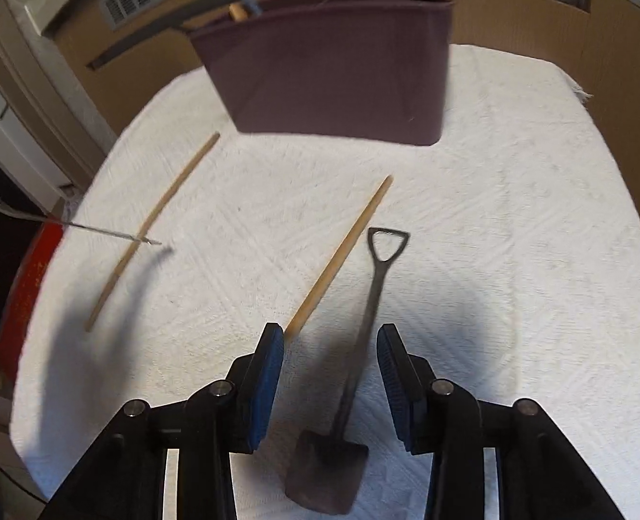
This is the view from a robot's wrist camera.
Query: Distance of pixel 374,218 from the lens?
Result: Looks like 16.9 cm.
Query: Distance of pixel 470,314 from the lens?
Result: Looks like 13.0 cm.
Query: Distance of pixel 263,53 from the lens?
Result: Looks like 15.9 cm.
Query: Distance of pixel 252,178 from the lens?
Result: Looks like 21.0 cm.
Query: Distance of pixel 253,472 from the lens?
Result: Looks like 11.5 cm.
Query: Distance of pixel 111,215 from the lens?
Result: Looks like 23.8 cm.
